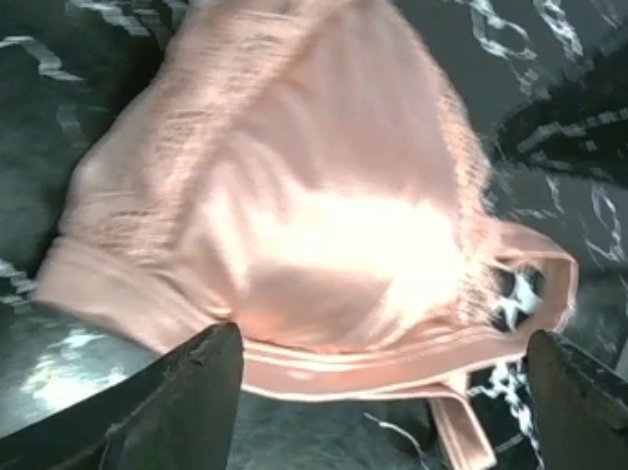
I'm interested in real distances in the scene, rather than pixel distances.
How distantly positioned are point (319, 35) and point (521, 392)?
8.35 inches

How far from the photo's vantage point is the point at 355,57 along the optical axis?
0.218 meters

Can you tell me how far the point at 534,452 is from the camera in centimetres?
34.8

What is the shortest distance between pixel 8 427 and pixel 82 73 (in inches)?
3.83

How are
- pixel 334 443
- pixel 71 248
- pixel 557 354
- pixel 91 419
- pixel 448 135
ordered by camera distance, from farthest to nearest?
pixel 334 443, pixel 448 135, pixel 71 248, pixel 557 354, pixel 91 419

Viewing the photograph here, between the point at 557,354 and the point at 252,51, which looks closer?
the point at 557,354

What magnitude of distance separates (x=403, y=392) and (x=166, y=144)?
130 millimetres

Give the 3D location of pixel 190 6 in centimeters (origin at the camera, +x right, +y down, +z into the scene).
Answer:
(-3.8, -7.0, 22.5)

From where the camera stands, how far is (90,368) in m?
0.209

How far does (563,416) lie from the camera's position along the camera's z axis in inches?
4.51

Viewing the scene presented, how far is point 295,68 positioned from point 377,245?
5.7 cm

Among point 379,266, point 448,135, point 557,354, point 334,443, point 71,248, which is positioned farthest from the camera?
point 334,443

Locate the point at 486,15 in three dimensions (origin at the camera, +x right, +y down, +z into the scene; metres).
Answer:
(0.078, -0.099, 0.315)

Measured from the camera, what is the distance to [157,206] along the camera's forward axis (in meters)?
0.192

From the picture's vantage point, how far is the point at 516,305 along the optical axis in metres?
0.334

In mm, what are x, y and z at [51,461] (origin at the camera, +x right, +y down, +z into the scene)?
(-27, 24, 78)

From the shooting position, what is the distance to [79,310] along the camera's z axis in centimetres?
19.5

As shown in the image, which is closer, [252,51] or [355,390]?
[252,51]

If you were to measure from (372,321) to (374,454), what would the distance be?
0.072 meters

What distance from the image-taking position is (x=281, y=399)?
250 millimetres

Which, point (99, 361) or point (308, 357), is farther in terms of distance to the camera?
point (308, 357)

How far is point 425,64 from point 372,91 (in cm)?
4.0

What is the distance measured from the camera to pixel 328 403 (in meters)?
0.264
